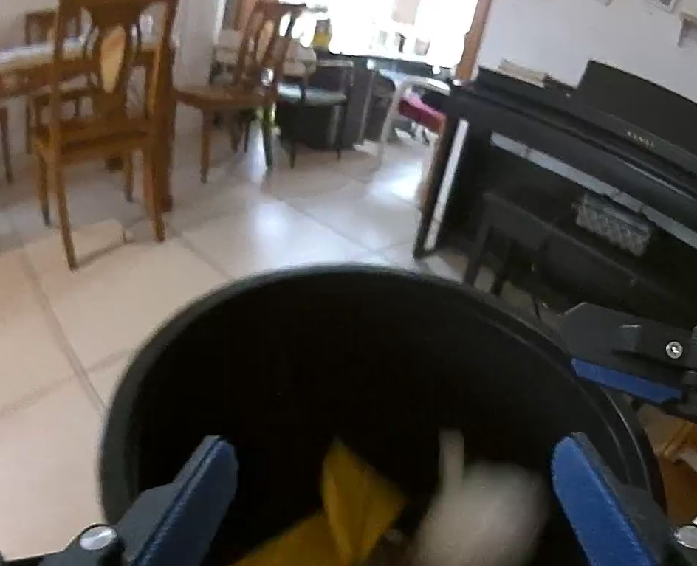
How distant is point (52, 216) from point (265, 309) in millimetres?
2016

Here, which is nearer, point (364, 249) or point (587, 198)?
point (587, 198)

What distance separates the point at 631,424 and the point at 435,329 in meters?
0.135

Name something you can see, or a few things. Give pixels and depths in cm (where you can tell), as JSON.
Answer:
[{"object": "black piano", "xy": [608, 149], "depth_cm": 118.5}, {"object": "blurred white paper wad", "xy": [482, 533]}, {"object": "round black trash bin", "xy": [120, 423], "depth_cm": 15.6}]

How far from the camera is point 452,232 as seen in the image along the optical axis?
1892mm

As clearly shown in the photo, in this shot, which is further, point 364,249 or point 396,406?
point 364,249

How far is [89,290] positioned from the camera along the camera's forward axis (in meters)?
1.366

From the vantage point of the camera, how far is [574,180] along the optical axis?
1.465 metres

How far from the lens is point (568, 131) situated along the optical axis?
1.237 m

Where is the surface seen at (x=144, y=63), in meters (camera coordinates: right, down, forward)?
(-0.704, -0.761, 1.320)

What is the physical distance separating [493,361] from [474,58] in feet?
6.498

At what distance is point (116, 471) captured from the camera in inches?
5.41

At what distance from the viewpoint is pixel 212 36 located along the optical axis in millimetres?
2756

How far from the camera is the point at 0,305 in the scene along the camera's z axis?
121.9cm

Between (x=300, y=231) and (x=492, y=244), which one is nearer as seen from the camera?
(x=492, y=244)

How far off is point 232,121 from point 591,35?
2.117 metres

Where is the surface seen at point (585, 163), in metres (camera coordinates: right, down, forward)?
(0.691, -0.372, 1.191)

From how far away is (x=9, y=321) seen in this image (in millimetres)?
1170
